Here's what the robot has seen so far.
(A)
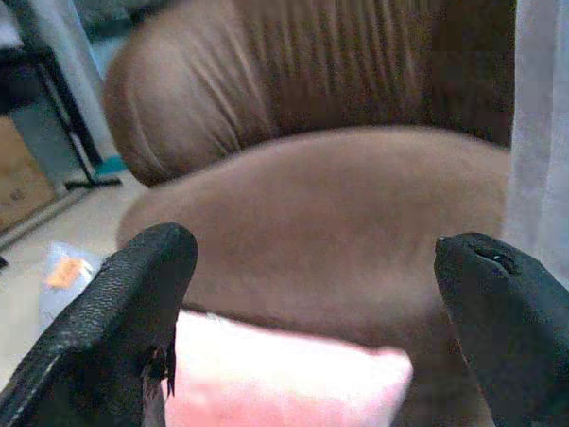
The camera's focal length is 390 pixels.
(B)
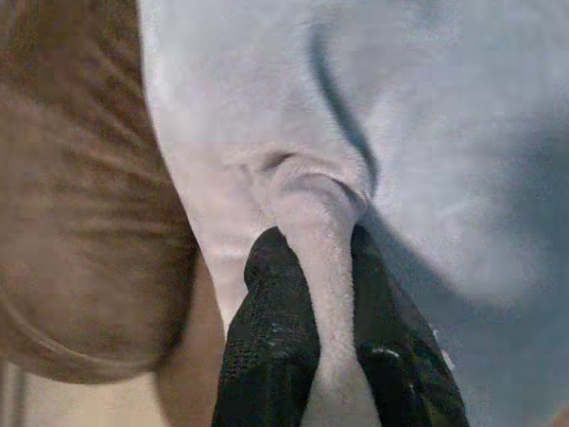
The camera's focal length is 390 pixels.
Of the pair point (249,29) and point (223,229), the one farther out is point (223,229).
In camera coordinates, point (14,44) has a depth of 47 centimetres.
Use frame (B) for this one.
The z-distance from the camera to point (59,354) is 47 centimetres.
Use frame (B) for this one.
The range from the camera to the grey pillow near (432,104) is 11 centimetres.
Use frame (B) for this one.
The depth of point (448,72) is 10 centimetres.
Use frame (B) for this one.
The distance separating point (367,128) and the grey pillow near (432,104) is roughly 2 centimetres.
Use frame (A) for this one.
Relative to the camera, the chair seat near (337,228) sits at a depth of 45 centimetres.
